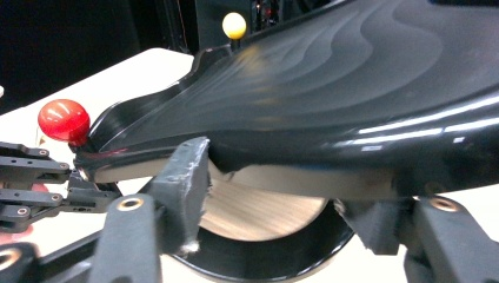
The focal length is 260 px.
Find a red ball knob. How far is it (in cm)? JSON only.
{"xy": [62, 116], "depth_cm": 19.0}
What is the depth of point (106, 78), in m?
0.532
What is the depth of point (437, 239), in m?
0.057
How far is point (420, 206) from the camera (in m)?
0.067
